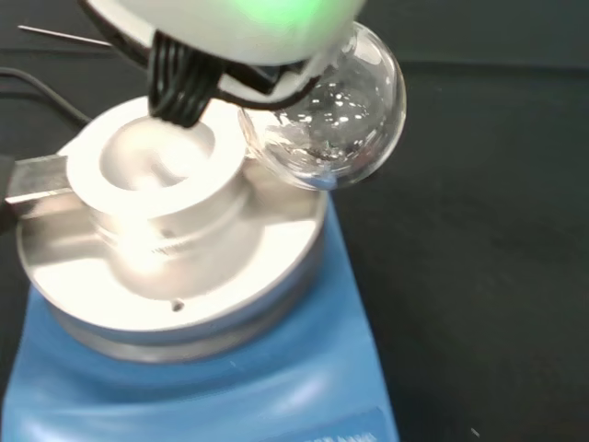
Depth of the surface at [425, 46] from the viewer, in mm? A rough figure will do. 466
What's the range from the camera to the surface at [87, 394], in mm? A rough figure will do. 239
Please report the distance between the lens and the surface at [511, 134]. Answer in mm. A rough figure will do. 397
